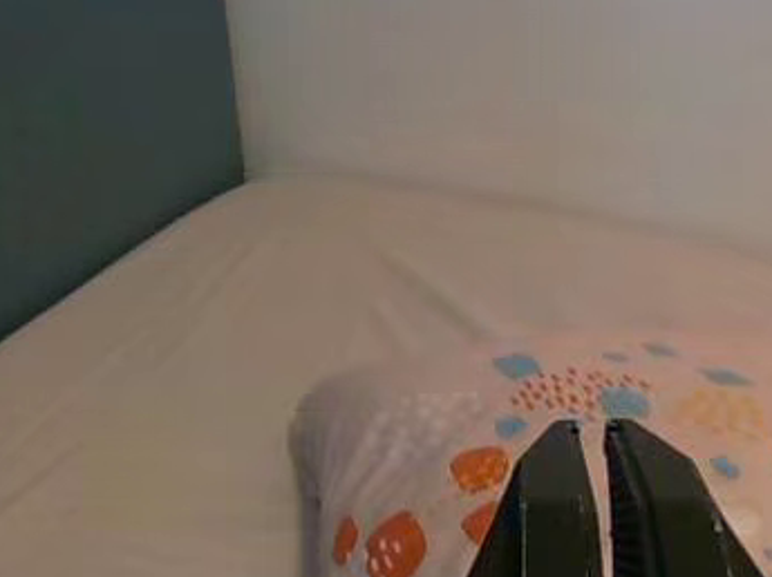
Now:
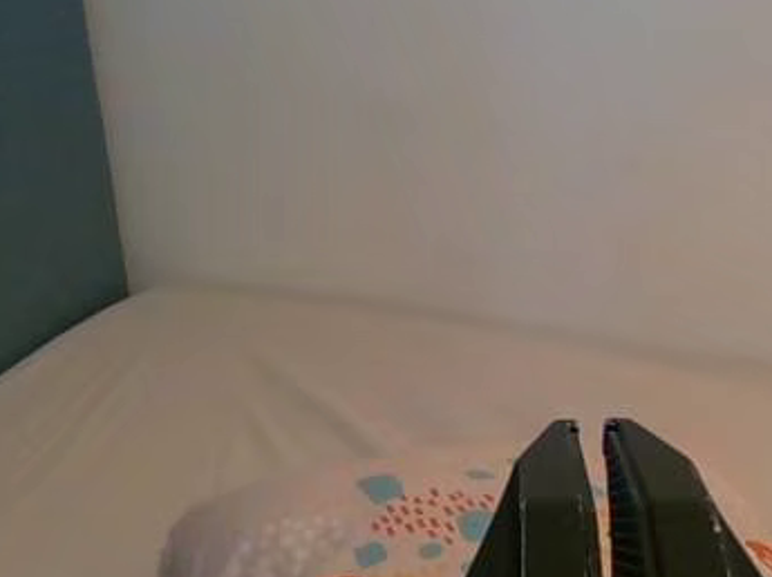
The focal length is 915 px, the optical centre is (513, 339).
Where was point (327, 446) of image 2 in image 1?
[446, 332]
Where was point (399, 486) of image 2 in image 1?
[536, 365]
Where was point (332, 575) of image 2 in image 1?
[473, 445]
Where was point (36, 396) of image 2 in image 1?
[164, 272]
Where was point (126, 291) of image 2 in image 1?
[243, 177]
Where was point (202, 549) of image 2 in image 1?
[337, 417]
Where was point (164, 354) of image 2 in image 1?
[283, 237]
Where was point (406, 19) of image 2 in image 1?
out of view
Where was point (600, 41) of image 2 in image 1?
out of view
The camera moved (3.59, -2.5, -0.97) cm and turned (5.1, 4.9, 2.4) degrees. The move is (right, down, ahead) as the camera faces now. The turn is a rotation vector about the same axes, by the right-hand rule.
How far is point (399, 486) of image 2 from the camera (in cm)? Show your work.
Same point in image 1: (536, 365)
Lens distortion: small
With the camera's turn undone = (536, 365) rotated by (-5.1, -4.9, -2.4) degrees = (460, 448)
Parallax in x = 460 − 399 = 61 px
Pixels from centre = 460 − 513 = -53 px
Depth = (focal length × move right − pixels from centre × move ahead) ÷ parallax = (915 × 3.59 − (-53) × (-0.97)) ÷ 61 = (3284.85 − 51.41) ÷ 61 = 3233.44 ÷ 61 = 53.0 cm
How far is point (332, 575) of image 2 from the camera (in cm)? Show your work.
Same point in image 1: (473, 445)
Lens distortion: small
With the camera's turn undone = (473, 445) rotated by (-5.1, -4.9, -2.4) degrees = (399, 533)
Parallax in x = 399 − 332 = 67 px
Pixels from centre = 399 − 513 = -114 px
Depth = (focal length × move right − pixels from centre × move ahead) ÷ parallax = (915 × 3.59 − (-114) × (-0.97)) ÷ 67 = (3284.85 − 110.58) ÷ 67 = 3174.27 ÷ 67 = 47.4 cm
